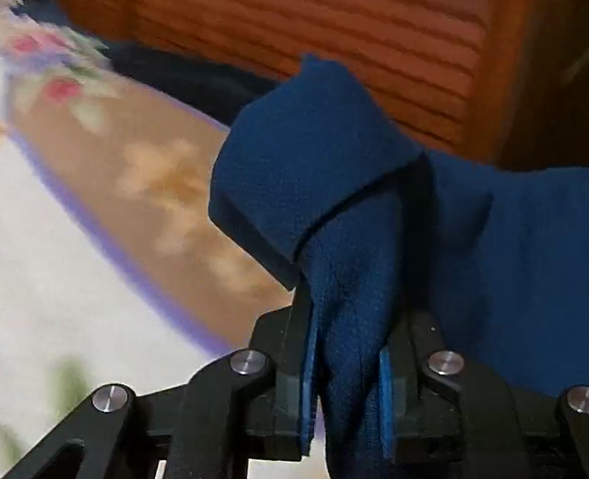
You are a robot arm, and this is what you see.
Depth of the spot at [4, 424] from the viewer? [cm] Round it. Don't use digits.
Answer:
twenty-one centimetres
How far does the camera sit from the spot at [219, 417]? [cm] Round it. Don't use digits.
Answer:
seven centimetres
The spot at [195, 215] is how far from the camera? [cm] Round it. Don't use digits.
Answer:
thirty-two centimetres
